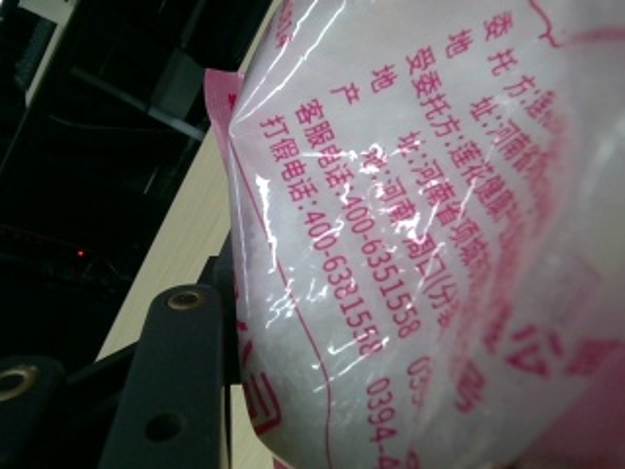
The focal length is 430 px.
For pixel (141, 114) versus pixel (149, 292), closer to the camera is pixel (149, 292).
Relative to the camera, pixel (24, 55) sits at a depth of 54.2 in.
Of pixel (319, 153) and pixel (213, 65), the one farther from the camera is pixel (213, 65).
